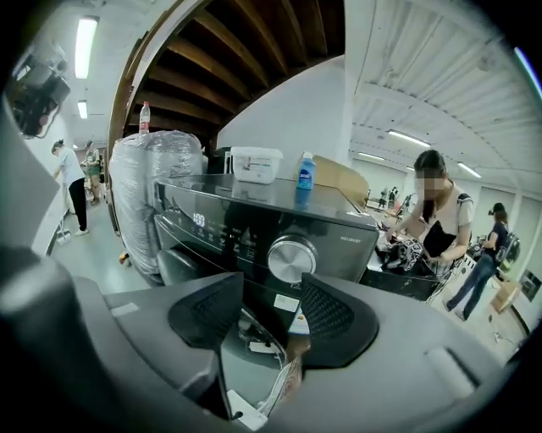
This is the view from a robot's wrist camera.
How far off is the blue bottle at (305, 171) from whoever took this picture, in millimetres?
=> Depth: 371 mm.
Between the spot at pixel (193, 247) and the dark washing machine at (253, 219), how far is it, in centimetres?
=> Roughly 16.8 cm in a straight line.
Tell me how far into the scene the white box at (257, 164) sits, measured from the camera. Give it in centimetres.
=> Depth: 37.0 cm.
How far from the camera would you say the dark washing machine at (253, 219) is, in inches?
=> It's roughly 6.8 in from the lens.
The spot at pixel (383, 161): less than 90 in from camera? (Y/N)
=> N
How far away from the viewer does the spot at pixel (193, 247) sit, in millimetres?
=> 240 mm, roughly.
